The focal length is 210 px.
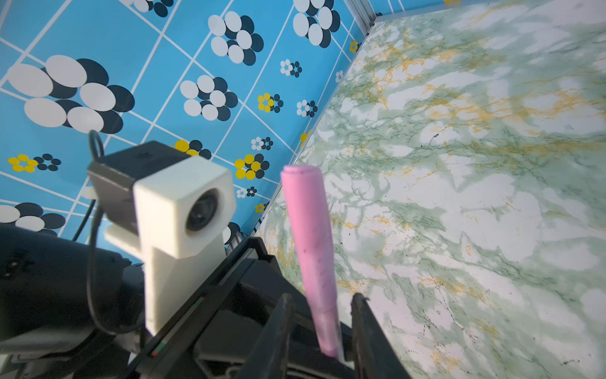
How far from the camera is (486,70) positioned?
1.122ft

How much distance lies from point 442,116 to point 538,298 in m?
0.266

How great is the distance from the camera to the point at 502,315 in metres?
0.238

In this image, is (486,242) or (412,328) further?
(412,328)

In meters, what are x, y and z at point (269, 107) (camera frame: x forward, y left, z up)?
(0.585, 0.140, 0.200)

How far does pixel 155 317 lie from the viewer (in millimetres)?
103

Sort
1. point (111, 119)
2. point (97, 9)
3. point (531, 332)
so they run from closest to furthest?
point (531, 332)
point (97, 9)
point (111, 119)

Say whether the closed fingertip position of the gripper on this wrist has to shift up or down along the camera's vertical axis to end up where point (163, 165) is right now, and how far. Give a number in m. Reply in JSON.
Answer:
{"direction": "up", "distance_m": 0.058}

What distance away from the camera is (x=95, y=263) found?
0.424 ft

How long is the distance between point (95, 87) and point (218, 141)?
22.7 centimetres

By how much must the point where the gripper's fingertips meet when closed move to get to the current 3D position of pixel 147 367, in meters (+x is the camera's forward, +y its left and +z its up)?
(0.002, 0.078, -0.028)

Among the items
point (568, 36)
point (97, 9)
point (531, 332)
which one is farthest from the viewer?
point (97, 9)

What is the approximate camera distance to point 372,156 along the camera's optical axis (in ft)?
1.419

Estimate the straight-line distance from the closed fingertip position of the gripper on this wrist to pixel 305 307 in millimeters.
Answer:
29

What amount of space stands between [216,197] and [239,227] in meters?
0.638

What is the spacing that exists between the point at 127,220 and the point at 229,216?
1.54 inches

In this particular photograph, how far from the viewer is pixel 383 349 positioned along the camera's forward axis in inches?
2.51

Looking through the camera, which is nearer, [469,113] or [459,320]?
[459,320]

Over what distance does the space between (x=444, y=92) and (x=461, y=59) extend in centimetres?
6.4

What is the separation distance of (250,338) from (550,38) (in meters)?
0.490

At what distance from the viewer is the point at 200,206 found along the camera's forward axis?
0.088 meters

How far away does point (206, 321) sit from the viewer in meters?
0.107

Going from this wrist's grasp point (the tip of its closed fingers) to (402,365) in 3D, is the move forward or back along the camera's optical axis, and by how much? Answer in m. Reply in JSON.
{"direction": "back", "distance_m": 0.034}

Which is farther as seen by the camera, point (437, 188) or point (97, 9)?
point (97, 9)

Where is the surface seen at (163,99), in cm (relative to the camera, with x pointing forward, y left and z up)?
(45.2, 33.7, 17.1)

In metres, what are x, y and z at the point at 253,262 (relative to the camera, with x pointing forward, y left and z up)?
(0.138, 0.043, -0.048)

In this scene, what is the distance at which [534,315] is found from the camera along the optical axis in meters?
0.223
